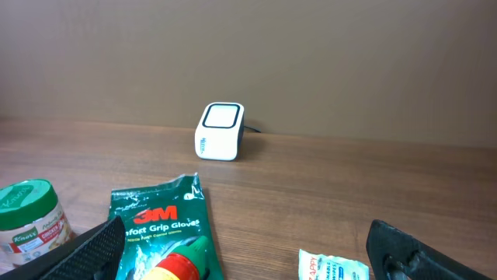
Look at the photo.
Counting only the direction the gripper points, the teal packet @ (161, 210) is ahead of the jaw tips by 21.1 cm.
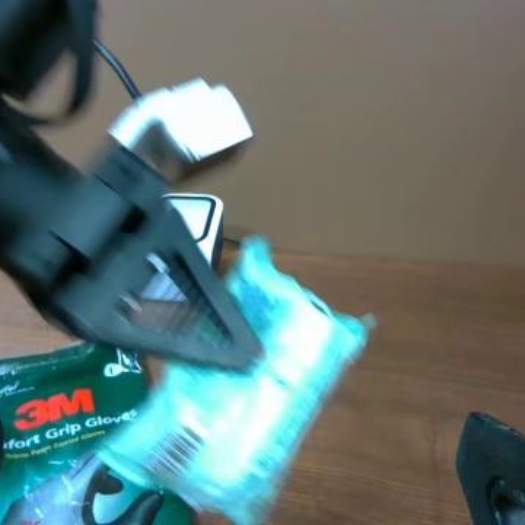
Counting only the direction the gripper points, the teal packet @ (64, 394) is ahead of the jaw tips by 21.3 cm.
